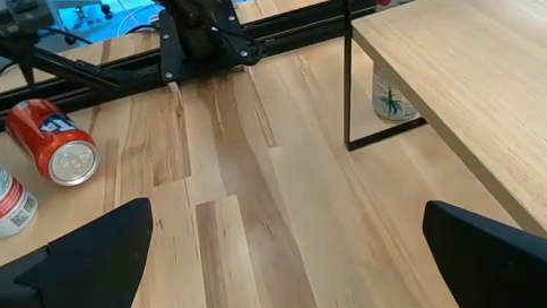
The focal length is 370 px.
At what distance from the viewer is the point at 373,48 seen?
10.26 inches

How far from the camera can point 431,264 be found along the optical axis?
11.88 inches

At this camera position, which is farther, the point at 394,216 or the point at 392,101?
the point at 392,101

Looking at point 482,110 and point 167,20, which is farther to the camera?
point 167,20

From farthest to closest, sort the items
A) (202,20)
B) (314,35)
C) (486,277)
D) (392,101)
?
(314,35)
(202,20)
(392,101)
(486,277)

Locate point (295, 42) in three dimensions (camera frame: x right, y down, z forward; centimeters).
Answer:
(3.2, -16.2, 53.3)

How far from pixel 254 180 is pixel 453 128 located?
0.22 metres

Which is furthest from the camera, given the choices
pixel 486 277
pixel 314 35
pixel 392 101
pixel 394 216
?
pixel 314 35

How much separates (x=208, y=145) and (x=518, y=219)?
0.33 m

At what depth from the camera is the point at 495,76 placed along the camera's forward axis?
0.22m

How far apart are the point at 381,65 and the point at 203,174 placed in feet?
0.75

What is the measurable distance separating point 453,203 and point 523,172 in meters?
0.17

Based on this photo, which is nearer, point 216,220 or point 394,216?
point 394,216

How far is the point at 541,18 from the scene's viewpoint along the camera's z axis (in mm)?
250

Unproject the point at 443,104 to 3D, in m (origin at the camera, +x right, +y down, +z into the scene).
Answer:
(0.098, -0.028, 0.213)

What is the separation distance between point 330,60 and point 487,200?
10.57 inches

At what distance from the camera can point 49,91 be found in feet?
1.76

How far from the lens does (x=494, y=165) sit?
181 mm

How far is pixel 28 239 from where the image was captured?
14.94 inches

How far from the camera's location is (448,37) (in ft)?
0.83

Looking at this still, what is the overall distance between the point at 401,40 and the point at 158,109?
0.34 m

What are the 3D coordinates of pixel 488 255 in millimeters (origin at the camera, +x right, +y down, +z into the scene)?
(48, 22, 82)

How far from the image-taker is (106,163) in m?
0.44
